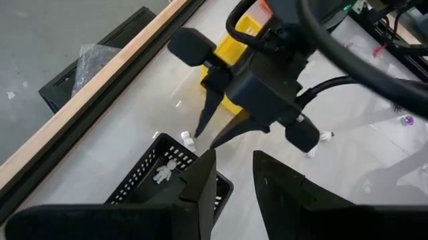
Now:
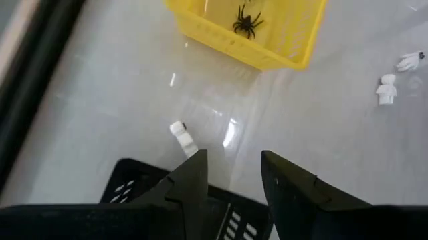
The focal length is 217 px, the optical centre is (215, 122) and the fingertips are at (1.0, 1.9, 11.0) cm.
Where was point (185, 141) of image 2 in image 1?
[189, 143]
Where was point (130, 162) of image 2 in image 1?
[165, 135]
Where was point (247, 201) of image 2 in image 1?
[222, 176]
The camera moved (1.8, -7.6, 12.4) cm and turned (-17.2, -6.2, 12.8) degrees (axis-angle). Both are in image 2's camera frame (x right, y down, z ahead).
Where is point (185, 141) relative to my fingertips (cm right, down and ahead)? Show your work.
Match in image 1: (189, 143)
Lens distortion: small
With the camera's turn undone = (189, 143) rotated by (17.2, 6.2, -12.8) degrees = (210, 80)
Parallax in y = 80 - 141 = -61 px
Pixels from centre = 80 - 122 = -42 px
Depth = (focal length * move down - pixels from centre * move ahead) / parallax = (217 * (-7.6) - (-42) * 12.4) / (-61) = (-1649.2 - (-520.8)) / (-61) = -1128.4 / (-61) = 18.5 cm
Right of the camera = (x - centre x) * depth / focal length = (185 - 215) * 18.5 / 217 = -2.6 cm
Down from the camera = (y - centre y) * depth / focal length = (141 - 122) * 18.5 / 217 = 1.6 cm
From the fingertips = (right, down, depth) - fingertips = (-2.6, 1.6, 18.5) - (1.0, 1.9, 11.0) = (-3.6, -0.3, 7.5) cm
Is that point where the fingertips would close? no
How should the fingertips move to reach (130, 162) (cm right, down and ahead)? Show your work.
Match in image 1: (165, 135)
Lens distortion: small
With the camera's turn undone = (165, 135) rotated by (17.2, 6.2, -12.8) degrees = (185, 78)
Parallax in y = 78 - 162 = -84 px
Pixels from centre = 78 - 122 = -44 px
Depth = (focal length * move down - pixels from centre * move ahead) / parallax = (217 * (-7.6) - (-44) * 12.4) / (-84) = (-1649.2 - (-545.6)) / (-84) = -1103.6 / (-84) = 13.1 cm
Right of the camera = (x - centre x) * depth / focal length = (130 - 215) * 13.1 / 217 = -5.1 cm
Down from the camera = (y - centre y) * depth / focal length = (162 - 122) * 13.1 / 217 = 2.4 cm
From the fingertips = (right, down, depth) - fingertips = (-5.1, 2.4, 13.1) - (1.0, 1.9, 11.0) = (-6.1, 0.5, 2.1) cm
Is that point where the fingertips would close? no
